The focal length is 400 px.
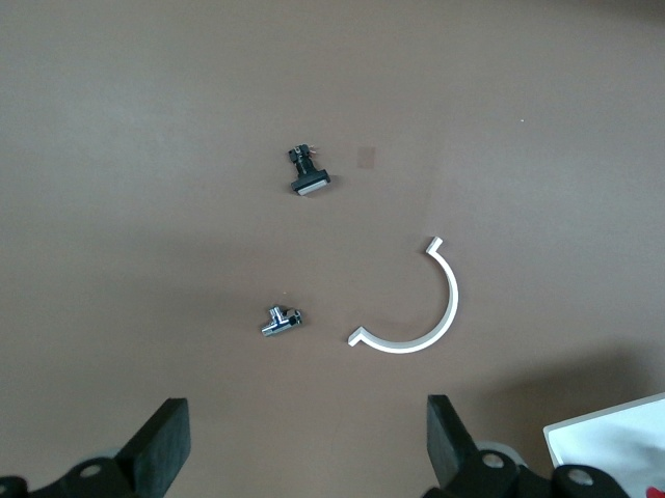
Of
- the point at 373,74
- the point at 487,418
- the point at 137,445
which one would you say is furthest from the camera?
the point at 487,418

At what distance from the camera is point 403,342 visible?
57.5 centimetres

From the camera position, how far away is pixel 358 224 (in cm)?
56.6

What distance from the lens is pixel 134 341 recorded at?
0.607 metres

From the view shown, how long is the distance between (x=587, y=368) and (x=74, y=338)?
761mm

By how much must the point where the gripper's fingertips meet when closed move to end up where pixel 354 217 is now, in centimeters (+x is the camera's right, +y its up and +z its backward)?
(3.7, 11.3, -40.1)

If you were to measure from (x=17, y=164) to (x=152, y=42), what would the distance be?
27.1 centimetres

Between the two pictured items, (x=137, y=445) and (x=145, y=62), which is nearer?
(x=137, y=445)

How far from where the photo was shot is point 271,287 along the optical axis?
0.584 m

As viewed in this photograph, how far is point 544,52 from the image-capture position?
1.721ft

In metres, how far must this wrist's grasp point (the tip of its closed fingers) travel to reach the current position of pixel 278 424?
0.490

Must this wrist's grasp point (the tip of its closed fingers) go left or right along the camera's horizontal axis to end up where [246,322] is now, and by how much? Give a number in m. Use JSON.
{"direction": "left", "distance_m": 0.120}

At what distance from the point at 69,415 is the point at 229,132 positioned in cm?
50.7

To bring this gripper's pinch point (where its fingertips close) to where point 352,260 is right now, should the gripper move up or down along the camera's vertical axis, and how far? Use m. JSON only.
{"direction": "up", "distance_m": 0.052}

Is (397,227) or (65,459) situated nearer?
(397,227)

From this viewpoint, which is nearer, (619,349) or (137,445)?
(137,445)

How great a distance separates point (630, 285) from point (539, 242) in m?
0.139

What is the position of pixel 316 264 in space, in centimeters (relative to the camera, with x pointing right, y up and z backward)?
(-2.8, -1.5, -57.6)

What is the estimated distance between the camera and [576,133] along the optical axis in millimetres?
533

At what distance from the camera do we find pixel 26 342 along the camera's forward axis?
0.618 m

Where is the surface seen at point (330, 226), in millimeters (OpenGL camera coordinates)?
(-7, 38, -568)

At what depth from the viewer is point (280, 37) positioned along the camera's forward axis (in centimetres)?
54.5

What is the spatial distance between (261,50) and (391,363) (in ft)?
1.564

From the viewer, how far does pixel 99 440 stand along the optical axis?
2.060 ft

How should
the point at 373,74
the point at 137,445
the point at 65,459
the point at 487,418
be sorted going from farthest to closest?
the point at 65,459 → the point at 487,418 → the point at 373,74 → the point at 137,445

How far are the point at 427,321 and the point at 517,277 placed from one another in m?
0.139

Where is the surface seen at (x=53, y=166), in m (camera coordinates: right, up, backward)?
(-0.414, 0.128, -0.585)
